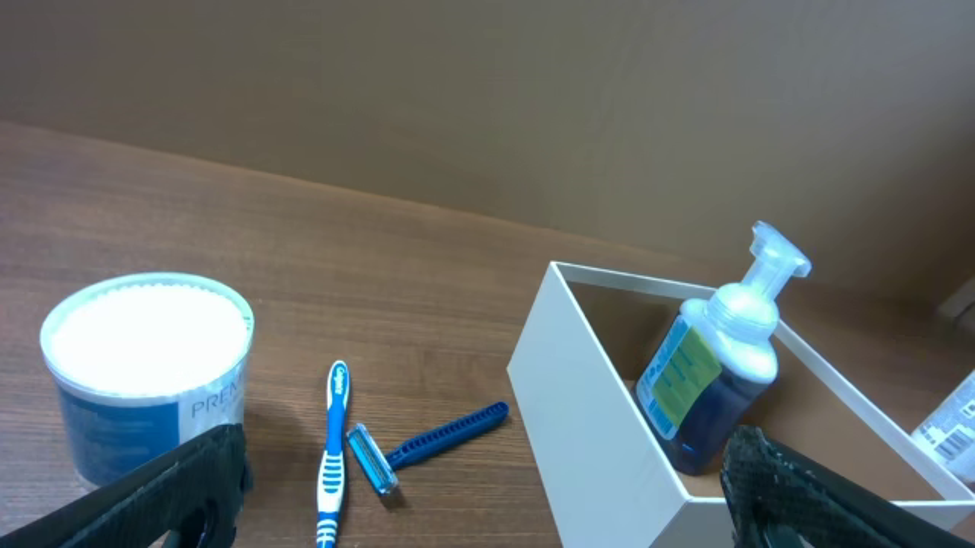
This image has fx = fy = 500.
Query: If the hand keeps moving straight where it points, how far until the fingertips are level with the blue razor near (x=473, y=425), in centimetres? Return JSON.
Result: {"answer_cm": 17.3}
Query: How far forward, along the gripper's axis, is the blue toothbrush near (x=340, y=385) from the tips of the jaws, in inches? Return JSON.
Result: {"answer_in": 7.1}
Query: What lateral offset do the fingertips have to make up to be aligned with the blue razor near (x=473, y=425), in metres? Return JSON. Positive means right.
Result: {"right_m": -0.011}
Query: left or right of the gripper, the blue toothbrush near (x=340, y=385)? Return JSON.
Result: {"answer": "left"}
